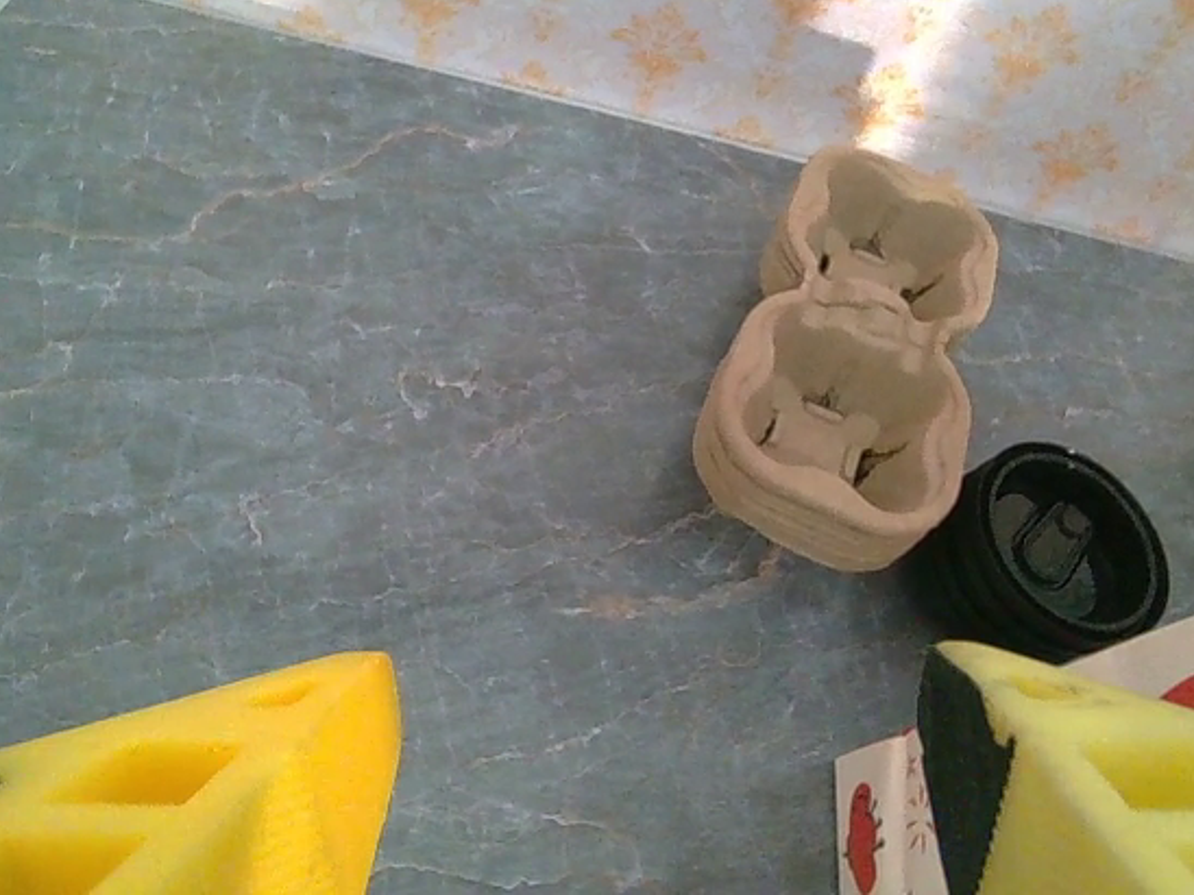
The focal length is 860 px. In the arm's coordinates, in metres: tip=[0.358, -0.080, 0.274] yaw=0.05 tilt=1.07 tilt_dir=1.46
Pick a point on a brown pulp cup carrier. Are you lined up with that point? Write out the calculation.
Brown pulp cup carrier: at (831, 443)
Spot straight below the gripper: (462, 872)
Offset right in the picture ~ 0.144 m
Offset up in the picture ~ 0.171 m
Picture right, in the arm's axes = (cos(yaw), sin(yaw)) = (cos(0.05), sin(0.05)) = (0.999, 0.050)
Picture up, in the arm's axes = (-sin(yaw), cos(yaw)) = (-0.050, 0.999)
Move = offset right * picture right + offset up * picture up = 0.144 * (0.999, 0.050) + 0.171 * (-0.050, 0.999) = (0.135, 0.178) m
New position = tip + move = (0.358, -0.080) + (0.135, 0.178) = (0.493, 0.098) m
Length of the move = sqrt(0.135**2 + 0.178**2) = 0.223 m
Lined up (within 0.02 m)? 0.223 >= 0.02, so no
